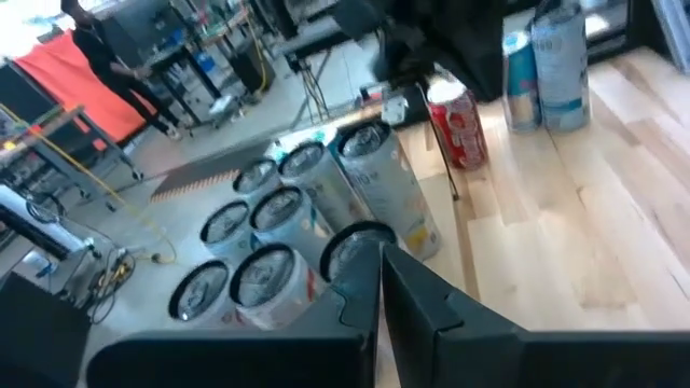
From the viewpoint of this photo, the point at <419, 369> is 7 centimeters away.
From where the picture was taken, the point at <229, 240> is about 30 centimeters away.
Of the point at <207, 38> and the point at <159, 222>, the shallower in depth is the point at <159, 222>.
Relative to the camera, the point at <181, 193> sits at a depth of 323 centimeters.
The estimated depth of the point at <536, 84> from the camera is 48 centimeters.
